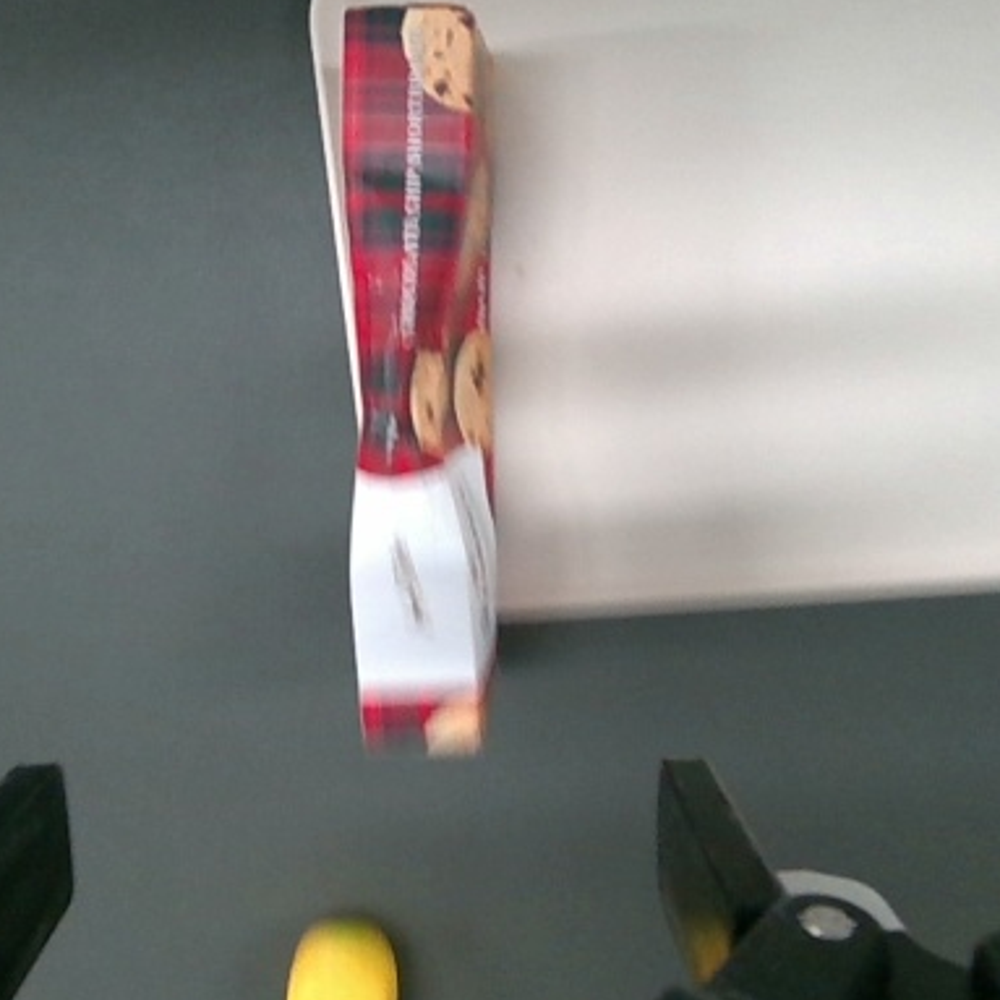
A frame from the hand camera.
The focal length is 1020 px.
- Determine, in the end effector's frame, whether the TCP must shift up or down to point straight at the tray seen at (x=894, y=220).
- Up.
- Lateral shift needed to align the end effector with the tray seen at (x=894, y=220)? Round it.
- 18 cm to the right.
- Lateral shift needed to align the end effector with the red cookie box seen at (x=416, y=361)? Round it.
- 1 cm to the right.
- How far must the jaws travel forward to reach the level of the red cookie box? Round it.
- 14 cm.
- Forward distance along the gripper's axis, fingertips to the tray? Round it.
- 21 cm.
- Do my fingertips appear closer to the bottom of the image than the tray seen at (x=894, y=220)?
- Yes.
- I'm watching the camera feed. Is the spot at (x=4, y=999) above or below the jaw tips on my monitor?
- Below.
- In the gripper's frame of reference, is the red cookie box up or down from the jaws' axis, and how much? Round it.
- 5 cm up.
